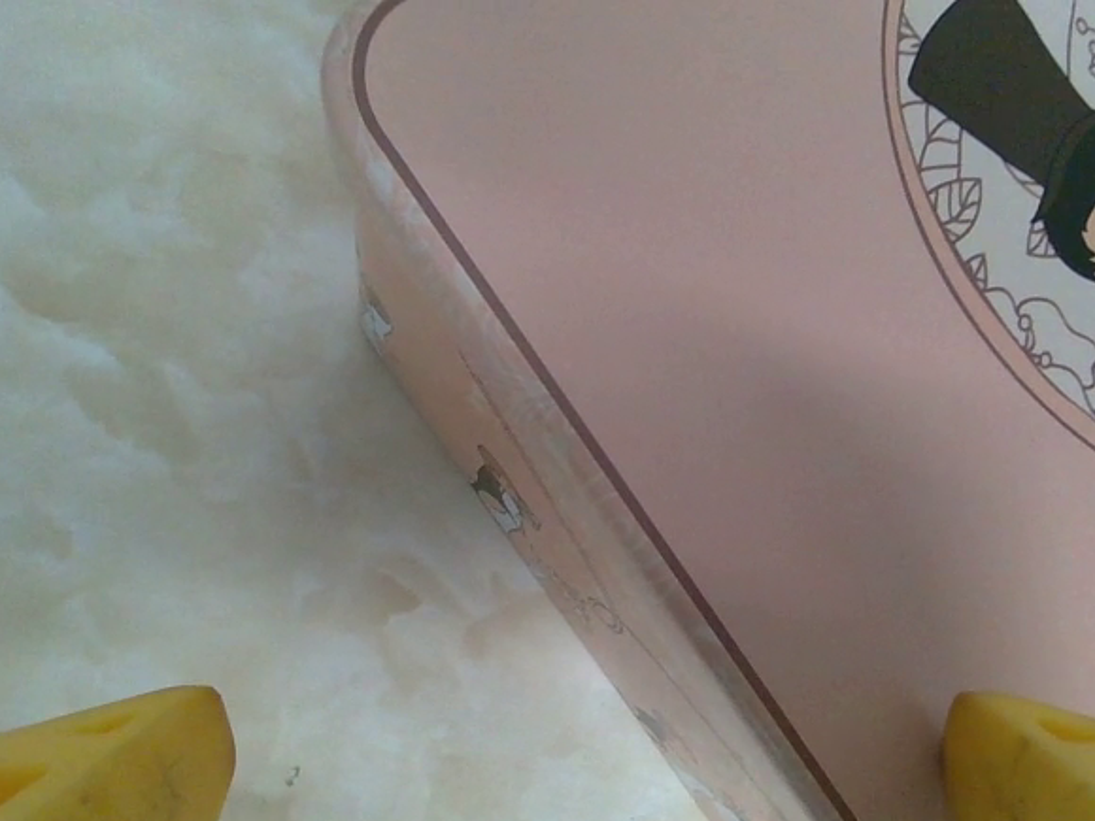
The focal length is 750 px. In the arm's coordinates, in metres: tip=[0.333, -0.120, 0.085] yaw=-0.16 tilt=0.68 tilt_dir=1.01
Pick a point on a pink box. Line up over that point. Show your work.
Pink box: at (741, 378)
Spot straight below the gripper: (481, 667)
Offset right in the image ≈ 0.016 m
Offset up in the image ≈ 0.043 m
Image right, in the arm's axes = (cos(yaw), sin(yaw)) = (cos(-0.16), sin(-0.16)) = (0.987, -0.159)
Image up, in the arm's axes = (-sin(yaw), cos(yaw)) = (0.159, 0.987)
Move = offset right × image right + offset up × image up = 0.016 × (0.987, -0.159) + 0.043 × (0.159, 0.987) = (0.023, 0.040) m
New position = tip + move = (0.333, -0.120) + (0.023, 0.040) = (0.356, -0.080) m
Distance to move = √(0.023² + 0.040²) = 0.046 m
Lined up before moving (within 0.02 m)? 0.046 ≥ 0.02, so no
